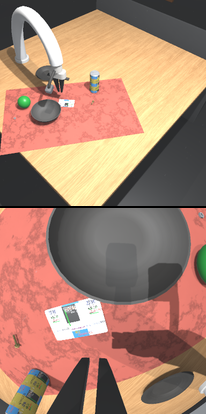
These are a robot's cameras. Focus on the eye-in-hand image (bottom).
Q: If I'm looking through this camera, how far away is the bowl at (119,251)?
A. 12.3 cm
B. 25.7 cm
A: A.
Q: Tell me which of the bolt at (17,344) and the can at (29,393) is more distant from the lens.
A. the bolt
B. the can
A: A.
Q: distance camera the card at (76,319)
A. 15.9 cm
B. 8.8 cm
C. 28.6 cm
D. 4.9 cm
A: A.
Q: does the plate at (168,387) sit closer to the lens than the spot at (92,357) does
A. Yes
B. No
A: B.
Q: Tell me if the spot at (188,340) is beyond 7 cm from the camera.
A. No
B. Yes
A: B.
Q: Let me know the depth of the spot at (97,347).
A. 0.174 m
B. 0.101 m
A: A.
